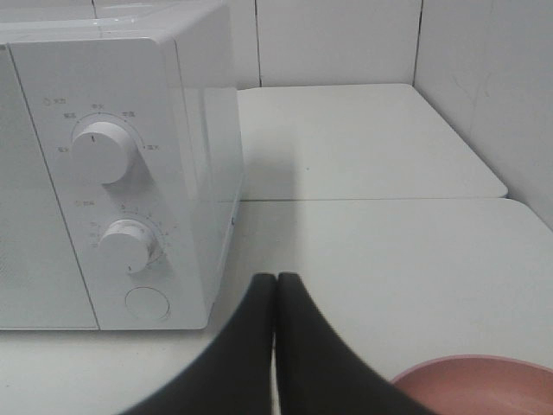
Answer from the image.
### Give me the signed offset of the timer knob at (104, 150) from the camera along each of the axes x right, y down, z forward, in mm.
-108, -26, 273

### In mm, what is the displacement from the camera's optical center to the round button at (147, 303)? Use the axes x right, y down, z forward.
-106, 91, 354

